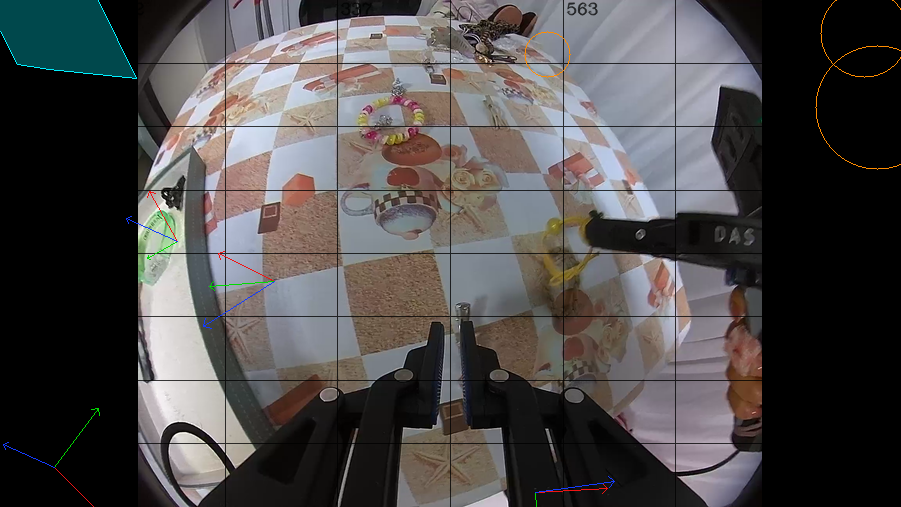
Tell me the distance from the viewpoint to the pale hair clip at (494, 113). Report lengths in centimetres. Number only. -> 23.7
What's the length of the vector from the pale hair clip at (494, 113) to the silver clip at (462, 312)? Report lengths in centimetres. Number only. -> 22.7
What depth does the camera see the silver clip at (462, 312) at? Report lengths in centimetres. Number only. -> 16.3
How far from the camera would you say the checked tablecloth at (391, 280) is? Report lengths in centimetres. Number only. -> 16.1
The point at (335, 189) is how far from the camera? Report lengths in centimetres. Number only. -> 16.6
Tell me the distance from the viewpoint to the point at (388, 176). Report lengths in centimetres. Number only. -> 18.0
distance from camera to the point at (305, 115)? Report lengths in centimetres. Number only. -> 17.6
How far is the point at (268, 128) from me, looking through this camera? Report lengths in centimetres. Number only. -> 16.1
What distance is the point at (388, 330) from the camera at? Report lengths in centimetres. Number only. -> 15.2
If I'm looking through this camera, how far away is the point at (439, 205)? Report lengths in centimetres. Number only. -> 18.5
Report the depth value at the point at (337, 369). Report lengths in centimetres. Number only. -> 13.5
